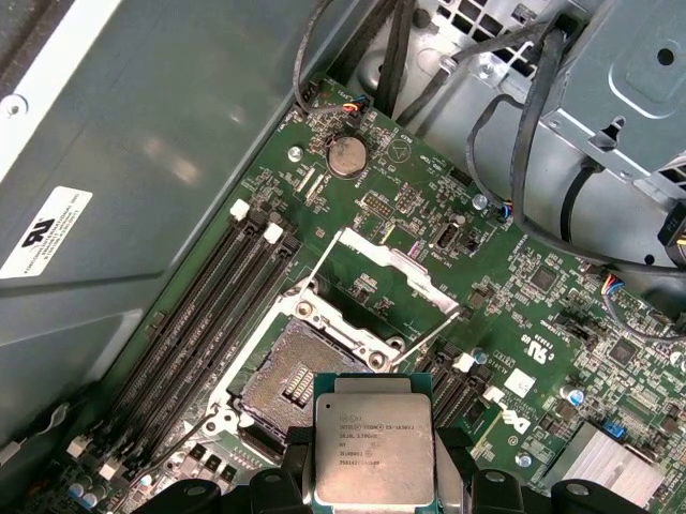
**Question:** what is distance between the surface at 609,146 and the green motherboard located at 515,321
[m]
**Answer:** I get 0.107 m.

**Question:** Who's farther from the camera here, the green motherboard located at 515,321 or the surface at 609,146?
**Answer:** The green motherboard located at 515,321 lies farther out.

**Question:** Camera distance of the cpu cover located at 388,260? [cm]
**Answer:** 22.4 cm from the camera.

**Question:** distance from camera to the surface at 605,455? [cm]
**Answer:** Its depth is about 21.8 cm.

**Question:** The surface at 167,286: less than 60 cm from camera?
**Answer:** yes

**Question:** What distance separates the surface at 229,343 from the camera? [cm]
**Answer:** It's 22.6 cm away.

